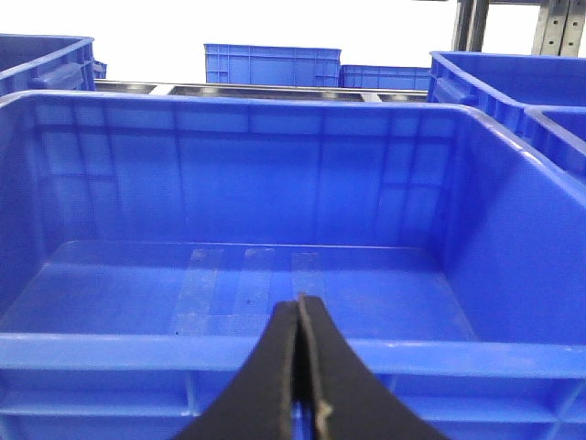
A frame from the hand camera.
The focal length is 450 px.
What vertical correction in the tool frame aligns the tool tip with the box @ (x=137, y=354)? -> 0.025 m down
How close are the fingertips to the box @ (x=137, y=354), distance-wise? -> 0.063 m
